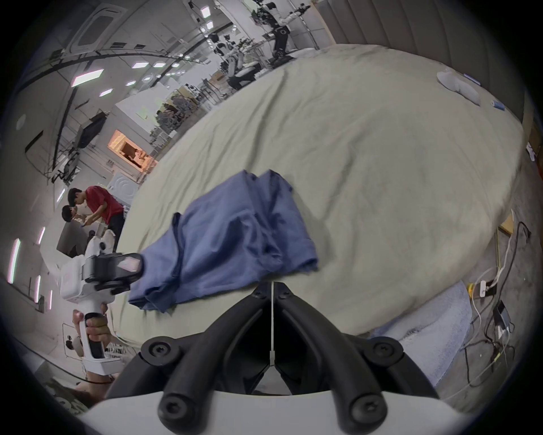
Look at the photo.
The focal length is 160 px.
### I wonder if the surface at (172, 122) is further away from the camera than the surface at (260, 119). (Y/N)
Y.

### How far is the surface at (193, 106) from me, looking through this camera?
504.5 cm.

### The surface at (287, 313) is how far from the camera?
7.0 cm.

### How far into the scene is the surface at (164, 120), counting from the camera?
464.0 cm.

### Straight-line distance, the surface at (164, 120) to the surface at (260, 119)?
698.3 cm.

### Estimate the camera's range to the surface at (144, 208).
61.2 cm.

